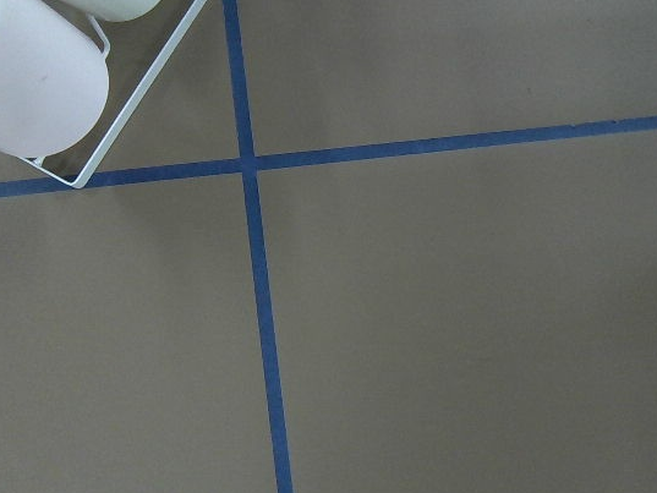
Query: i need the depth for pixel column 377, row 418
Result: approximately 385 mm
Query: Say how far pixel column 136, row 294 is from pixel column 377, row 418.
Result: approximately 181 mm
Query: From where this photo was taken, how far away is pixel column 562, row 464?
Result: approximately 392 mm
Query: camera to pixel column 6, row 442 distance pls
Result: approximately 368 mm
